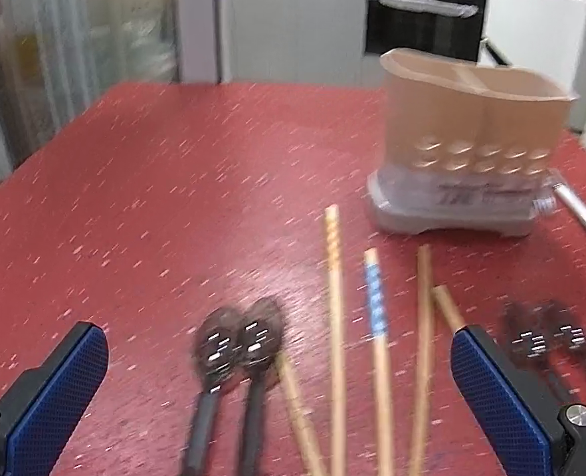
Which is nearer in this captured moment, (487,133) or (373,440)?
(373,440)

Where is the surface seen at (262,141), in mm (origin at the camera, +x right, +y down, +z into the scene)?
(-35, -110, 461)

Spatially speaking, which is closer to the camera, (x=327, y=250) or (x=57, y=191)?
(x=327, y=250)

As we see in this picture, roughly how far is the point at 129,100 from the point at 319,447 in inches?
22.66

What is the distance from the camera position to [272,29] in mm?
1936

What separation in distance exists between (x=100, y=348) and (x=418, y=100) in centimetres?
25.5

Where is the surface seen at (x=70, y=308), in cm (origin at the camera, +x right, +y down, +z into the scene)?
(-15.8, 5.3, 26.0)

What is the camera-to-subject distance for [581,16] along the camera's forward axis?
1.633 feet

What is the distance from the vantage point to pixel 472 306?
0.890ft

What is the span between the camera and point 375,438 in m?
0.198

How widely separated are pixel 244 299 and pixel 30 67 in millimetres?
875

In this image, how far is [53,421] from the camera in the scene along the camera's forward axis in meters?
0.073

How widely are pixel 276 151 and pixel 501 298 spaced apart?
0.278m

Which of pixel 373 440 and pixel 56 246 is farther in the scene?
pixel 56 246

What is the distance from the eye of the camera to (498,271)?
0.298m

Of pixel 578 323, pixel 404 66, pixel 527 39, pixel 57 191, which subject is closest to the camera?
pixel 578 323

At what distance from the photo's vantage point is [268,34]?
1.955m

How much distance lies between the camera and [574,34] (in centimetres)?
53.6

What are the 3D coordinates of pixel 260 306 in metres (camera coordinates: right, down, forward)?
(-0.021, 0.045, 0.265)

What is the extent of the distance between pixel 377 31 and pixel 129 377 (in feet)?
6.545

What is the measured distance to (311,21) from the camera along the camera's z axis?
186.1 centimetres

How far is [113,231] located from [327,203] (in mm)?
191

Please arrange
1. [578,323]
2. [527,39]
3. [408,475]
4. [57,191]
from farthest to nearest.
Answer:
1. [527,39]
2. [57,191]
3. [578,323]
4. [408,475]
